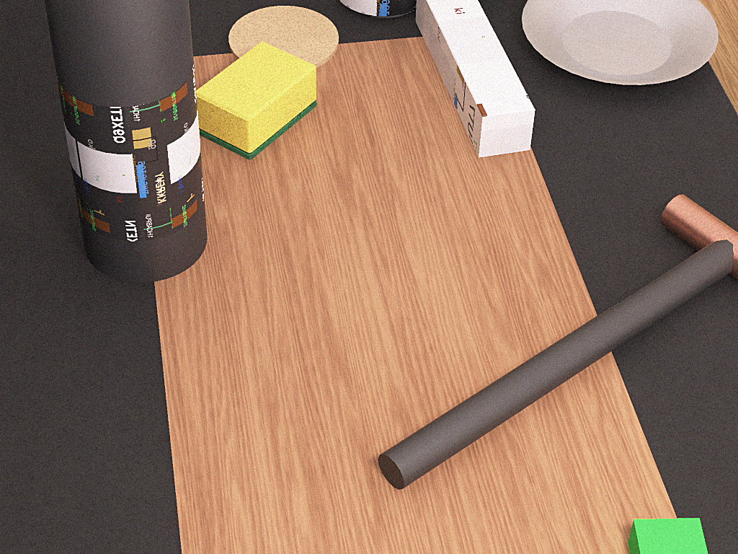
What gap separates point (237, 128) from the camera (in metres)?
1.102

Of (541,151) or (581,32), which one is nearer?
(541,151)

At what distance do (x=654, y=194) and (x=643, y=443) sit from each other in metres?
0.243

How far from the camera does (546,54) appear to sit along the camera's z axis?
1189 mm

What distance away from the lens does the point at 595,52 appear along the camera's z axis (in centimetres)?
122.0

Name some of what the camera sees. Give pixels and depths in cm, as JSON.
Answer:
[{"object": "box", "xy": [477, 76], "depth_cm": 113.1}, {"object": "coaster", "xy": [286, 33], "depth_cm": 122.8}]

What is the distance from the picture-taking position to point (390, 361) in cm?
97.5

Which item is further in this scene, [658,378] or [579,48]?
[579,48]

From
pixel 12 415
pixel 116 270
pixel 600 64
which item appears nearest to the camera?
pixel 12 415

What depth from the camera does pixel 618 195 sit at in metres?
1.099

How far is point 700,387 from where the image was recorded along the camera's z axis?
0.965 meters

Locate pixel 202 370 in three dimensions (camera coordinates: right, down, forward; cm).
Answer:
(-11.0, 6.2, 96.5)

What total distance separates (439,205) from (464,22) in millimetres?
182

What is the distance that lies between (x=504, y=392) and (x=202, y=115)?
34.9cm

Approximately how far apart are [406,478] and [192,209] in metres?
0.251

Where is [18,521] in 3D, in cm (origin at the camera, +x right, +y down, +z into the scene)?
(-21.0, 14.7, 87.8)

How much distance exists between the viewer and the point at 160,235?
995 mm

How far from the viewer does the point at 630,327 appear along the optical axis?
97.4 centimetres
